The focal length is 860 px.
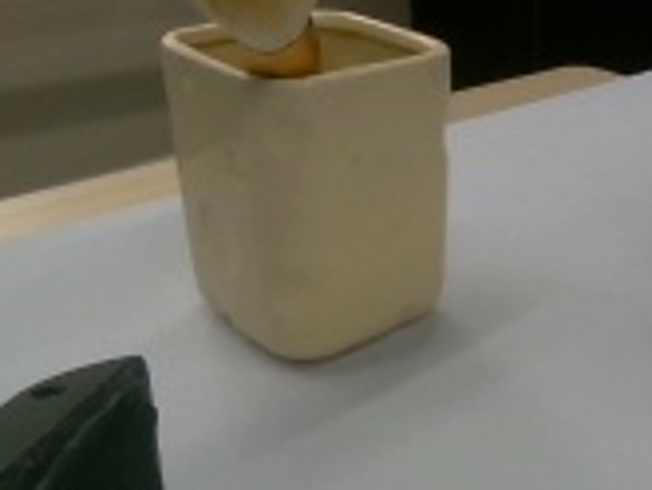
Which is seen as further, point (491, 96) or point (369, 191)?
point (491, 96)

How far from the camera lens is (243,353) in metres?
0.333

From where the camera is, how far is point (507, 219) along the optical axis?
43.1 centimetres

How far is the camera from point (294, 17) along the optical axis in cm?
24.9

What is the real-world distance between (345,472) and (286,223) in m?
0.084

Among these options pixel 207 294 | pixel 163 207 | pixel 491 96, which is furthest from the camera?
pixel 491 96

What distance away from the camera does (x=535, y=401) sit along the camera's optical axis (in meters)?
0.295

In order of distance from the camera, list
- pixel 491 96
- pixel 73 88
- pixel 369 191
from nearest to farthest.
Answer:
pixel 369 191
pixel 491 96
pixel 73 88

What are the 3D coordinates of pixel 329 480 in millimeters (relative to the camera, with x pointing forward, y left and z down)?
(266, -2, 74)

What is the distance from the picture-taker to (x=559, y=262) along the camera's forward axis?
0.388 m

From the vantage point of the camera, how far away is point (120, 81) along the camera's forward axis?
63.41 inches

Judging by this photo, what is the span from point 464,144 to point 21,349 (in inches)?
11.44

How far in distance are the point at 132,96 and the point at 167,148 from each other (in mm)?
120

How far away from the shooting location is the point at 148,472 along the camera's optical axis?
0.084m

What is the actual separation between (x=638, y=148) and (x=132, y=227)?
0.301 m

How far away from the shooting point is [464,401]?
298 mm

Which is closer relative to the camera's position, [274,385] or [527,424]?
[527,424]

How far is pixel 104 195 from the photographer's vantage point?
20.68 inches

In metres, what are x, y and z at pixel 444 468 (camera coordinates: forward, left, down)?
(0.267, -0.038, 0.072)

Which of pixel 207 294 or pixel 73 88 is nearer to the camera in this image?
pixel 207 294

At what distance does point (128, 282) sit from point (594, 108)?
1.160ft

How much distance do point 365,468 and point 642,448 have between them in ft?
0.304

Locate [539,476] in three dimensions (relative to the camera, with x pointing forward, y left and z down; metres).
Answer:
(0.260, -0.067, 0.073)
